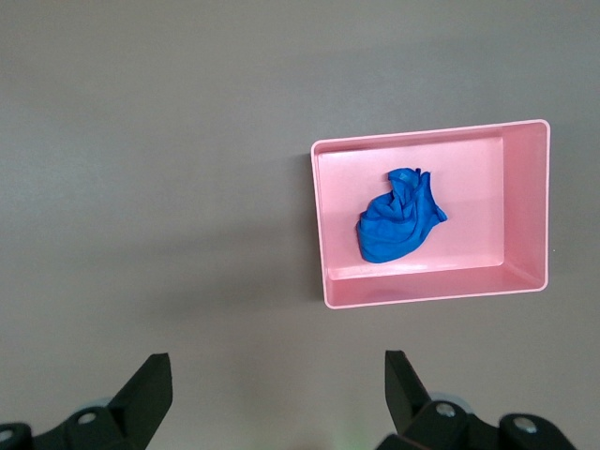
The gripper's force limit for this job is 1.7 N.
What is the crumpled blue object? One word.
Cloth
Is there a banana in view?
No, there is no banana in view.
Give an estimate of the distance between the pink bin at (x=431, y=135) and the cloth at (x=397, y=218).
5.4 inches
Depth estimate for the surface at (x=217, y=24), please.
21.9 inches
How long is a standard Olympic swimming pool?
50 metres
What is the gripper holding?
The gripper isn't holding anything.
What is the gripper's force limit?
The gripper's force limit is 1.7 N.
